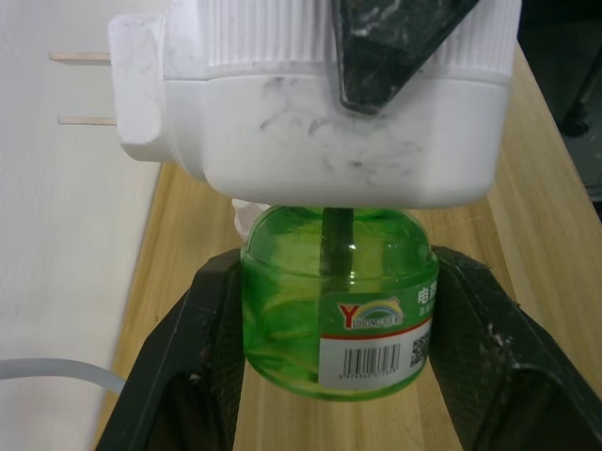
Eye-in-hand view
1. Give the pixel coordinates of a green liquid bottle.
column 339, row 290
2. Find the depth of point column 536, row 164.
Approximately 8.6 in
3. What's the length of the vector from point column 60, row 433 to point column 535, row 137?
Approximately 12.3 in
